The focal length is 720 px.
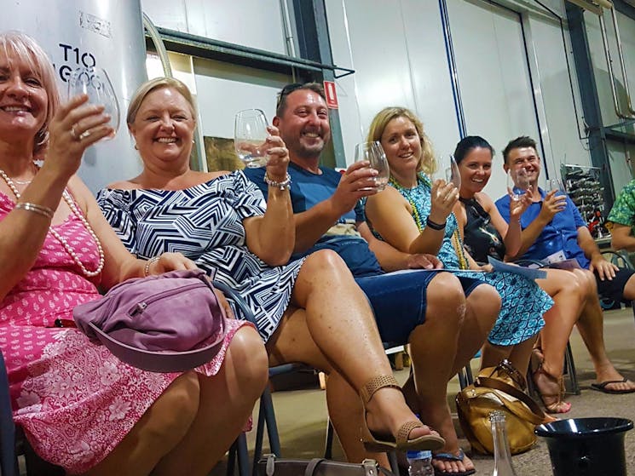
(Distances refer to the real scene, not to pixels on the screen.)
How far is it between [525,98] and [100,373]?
25.5 ft

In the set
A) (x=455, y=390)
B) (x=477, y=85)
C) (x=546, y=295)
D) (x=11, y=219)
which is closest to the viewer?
(x=11, y=219)

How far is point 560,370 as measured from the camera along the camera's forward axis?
113 inches

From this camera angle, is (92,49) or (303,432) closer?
(92,49)

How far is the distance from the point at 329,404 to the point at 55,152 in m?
0.99

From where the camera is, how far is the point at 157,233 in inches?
75.4

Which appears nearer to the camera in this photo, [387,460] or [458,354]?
[387,460]

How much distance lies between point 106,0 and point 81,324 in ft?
5.34

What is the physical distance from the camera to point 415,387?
226 centimetres

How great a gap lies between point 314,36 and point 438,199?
366 centimetres

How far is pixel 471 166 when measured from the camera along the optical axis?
3305mm

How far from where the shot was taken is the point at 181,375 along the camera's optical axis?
1.26 metres

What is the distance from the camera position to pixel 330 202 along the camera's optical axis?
200 centimetres

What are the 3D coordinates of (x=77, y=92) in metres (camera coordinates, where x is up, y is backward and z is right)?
(0.23, -1.16, -0.39)

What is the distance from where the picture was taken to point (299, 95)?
2.53 metres

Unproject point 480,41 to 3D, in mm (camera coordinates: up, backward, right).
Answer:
(2089, -7645, 1727)

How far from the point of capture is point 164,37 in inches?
175

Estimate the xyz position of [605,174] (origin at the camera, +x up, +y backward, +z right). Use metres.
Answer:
(0.80, -9.19, 3.67)

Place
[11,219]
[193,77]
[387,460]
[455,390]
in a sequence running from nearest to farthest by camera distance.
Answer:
1. [11,219]
2. [387,460]
3. [455,390]
4. [193,77]

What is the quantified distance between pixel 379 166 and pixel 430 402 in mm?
708

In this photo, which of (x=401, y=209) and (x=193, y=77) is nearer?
(x=401, y=209)

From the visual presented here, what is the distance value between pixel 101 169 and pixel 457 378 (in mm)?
2460

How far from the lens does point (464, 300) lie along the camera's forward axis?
200 centimetres
